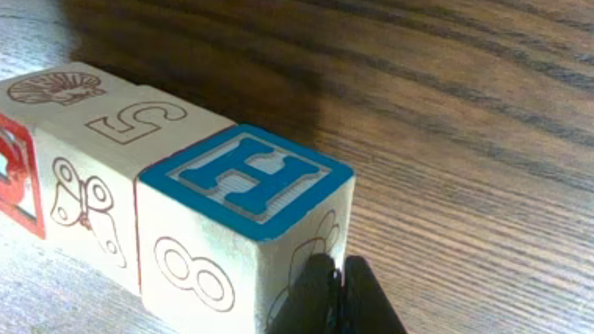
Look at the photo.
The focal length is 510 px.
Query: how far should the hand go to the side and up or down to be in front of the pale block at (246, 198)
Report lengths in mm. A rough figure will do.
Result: left by 15; up by 18
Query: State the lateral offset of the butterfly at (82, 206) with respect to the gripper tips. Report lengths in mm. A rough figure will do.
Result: left by 50
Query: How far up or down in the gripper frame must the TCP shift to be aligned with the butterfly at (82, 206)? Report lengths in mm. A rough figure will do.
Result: up by 9
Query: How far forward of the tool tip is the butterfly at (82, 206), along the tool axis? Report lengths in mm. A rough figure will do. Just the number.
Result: 10
